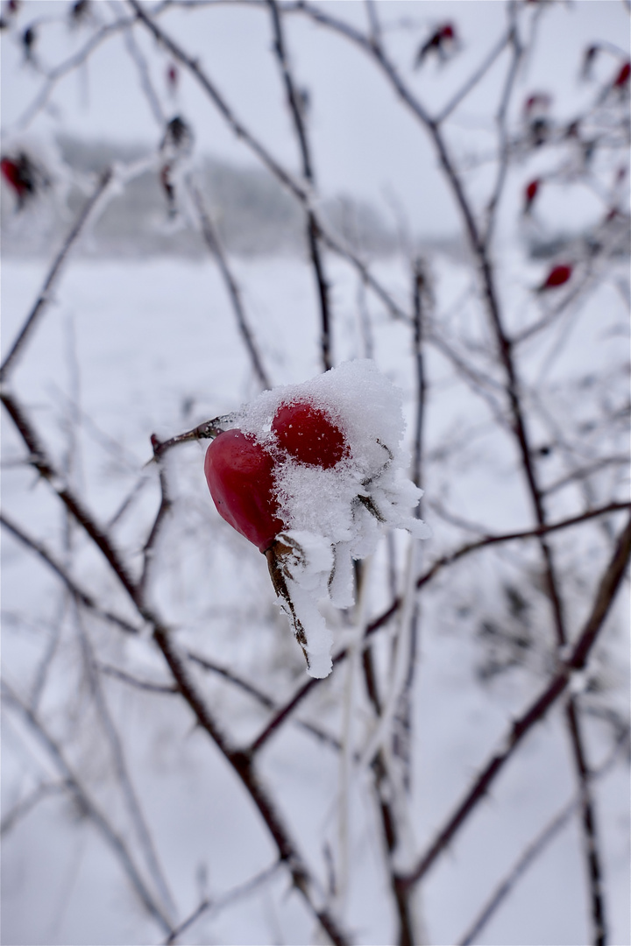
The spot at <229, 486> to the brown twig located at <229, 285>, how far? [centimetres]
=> 11.1cm
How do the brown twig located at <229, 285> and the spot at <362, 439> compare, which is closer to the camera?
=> the spot at <362, 439>
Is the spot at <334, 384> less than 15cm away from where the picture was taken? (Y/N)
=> Y
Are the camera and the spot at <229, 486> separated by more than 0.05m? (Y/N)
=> Y
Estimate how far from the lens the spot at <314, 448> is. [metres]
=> 0.069m
